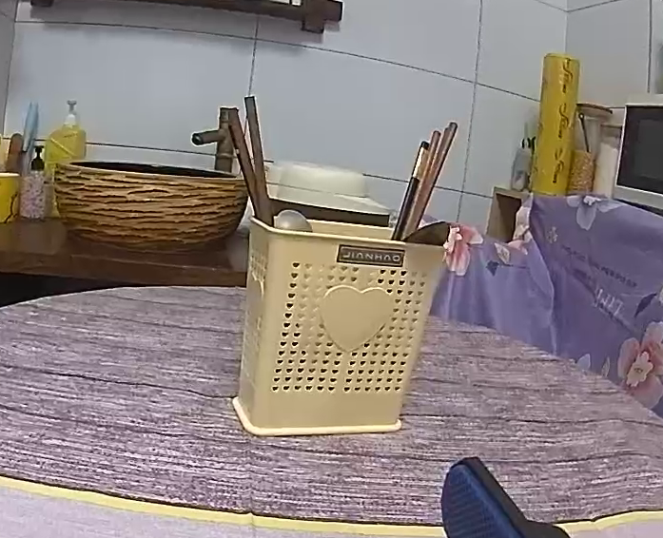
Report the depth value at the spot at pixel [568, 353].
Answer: approx. 1156 millimeters
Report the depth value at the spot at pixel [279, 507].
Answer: approx. 337 millimeters
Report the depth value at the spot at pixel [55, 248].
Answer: approx. 934 millimeters
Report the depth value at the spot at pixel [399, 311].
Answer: approx. 440 millimeters
